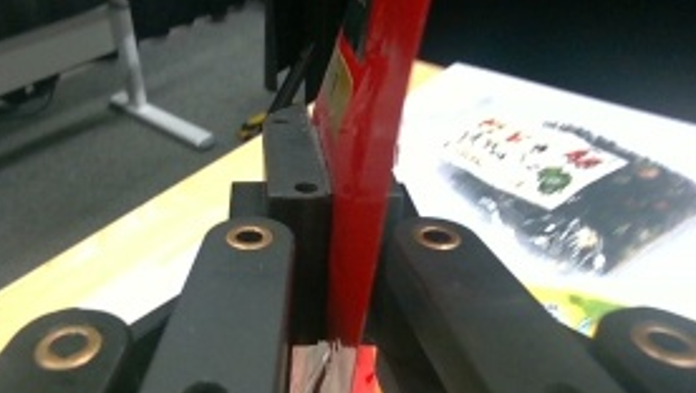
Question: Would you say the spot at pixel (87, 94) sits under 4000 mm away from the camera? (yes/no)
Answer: yes

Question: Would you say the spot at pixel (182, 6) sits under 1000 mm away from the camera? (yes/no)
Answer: no

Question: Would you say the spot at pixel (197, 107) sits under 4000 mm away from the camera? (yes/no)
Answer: yes

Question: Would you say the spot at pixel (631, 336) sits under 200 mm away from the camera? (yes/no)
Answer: yes

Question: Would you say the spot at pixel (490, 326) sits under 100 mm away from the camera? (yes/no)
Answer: yes

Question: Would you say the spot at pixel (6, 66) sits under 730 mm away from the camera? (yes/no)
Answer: no

